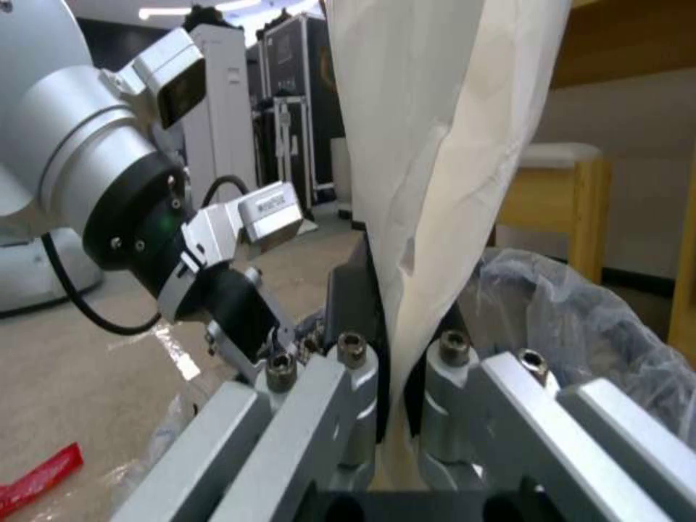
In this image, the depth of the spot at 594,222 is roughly 2.6 ft.
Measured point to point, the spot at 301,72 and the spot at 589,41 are 7.1 ft apart.
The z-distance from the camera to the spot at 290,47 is 9.8 ft.
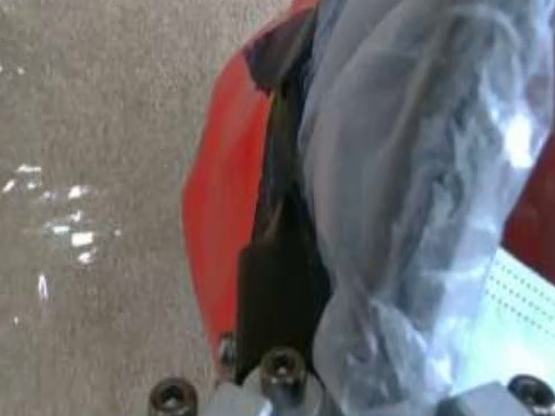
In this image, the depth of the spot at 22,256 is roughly 1.2 ft.
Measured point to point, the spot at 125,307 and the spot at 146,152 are 0.3 ft apart.
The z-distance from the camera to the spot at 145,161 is 1.3 ft.
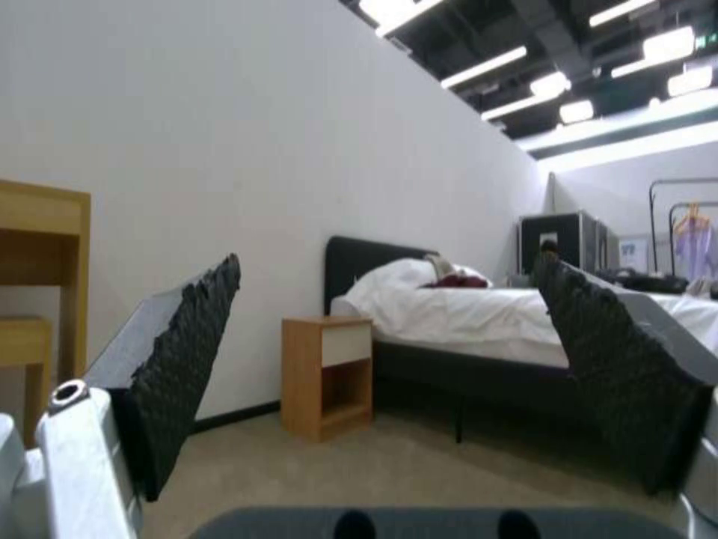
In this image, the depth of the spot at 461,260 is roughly 11.1 ft.
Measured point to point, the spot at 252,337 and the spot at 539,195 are 13.3 ft apart.
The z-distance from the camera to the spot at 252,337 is 6.5 ft.
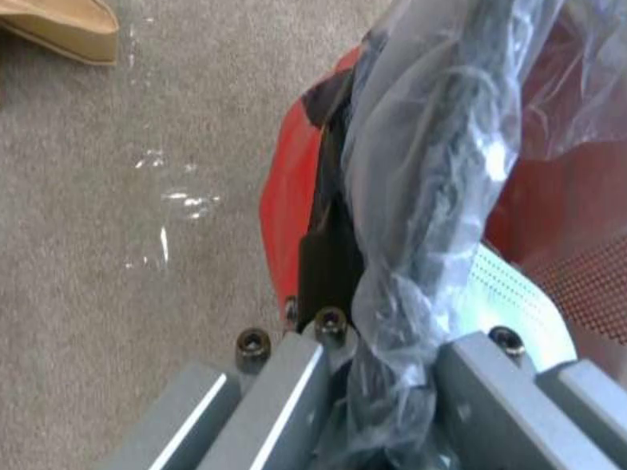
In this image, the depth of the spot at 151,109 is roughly 1.2 ft.
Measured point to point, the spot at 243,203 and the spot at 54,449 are 0.7 ft apart.
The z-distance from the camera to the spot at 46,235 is 1.1 ft.
